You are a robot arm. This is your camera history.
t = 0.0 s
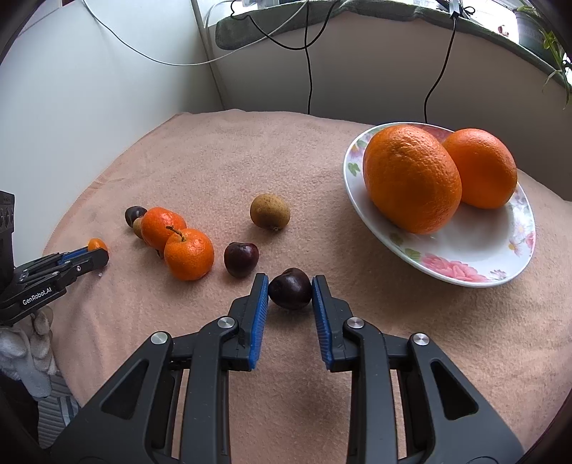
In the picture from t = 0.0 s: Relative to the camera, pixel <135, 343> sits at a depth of 11.7 centimeters.
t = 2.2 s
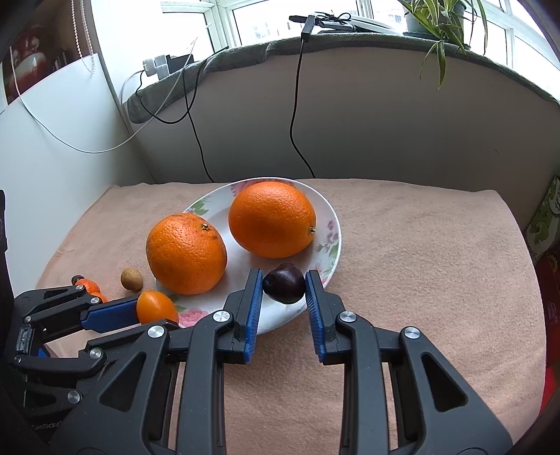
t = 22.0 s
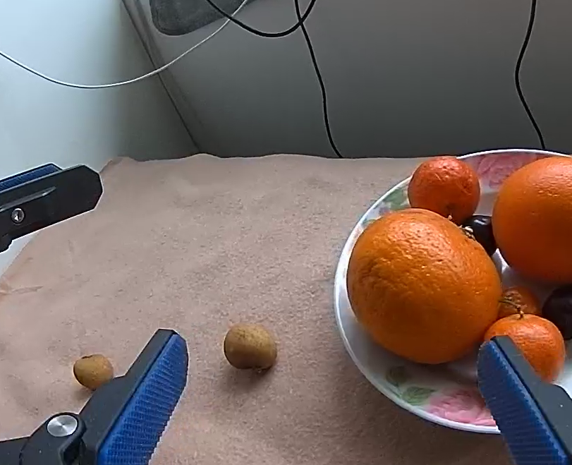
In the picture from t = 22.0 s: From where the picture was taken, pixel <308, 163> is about 37.4 centimeters away.
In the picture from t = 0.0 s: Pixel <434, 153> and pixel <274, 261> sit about 12.2 centimeters from each other.
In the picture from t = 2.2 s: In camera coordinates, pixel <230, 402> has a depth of 11.2 centimeters.
